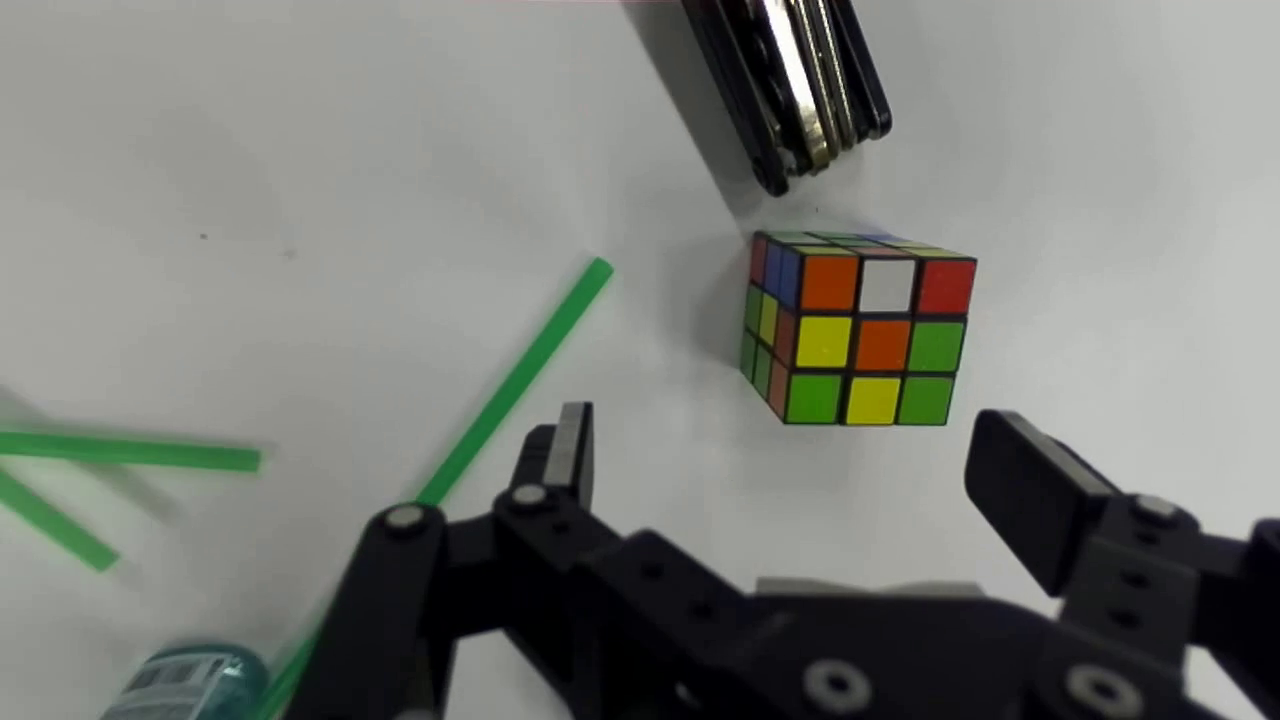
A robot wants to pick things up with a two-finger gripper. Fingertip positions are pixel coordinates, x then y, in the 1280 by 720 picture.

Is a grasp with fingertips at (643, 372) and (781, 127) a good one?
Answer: No

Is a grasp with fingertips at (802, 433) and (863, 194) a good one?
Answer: Yes

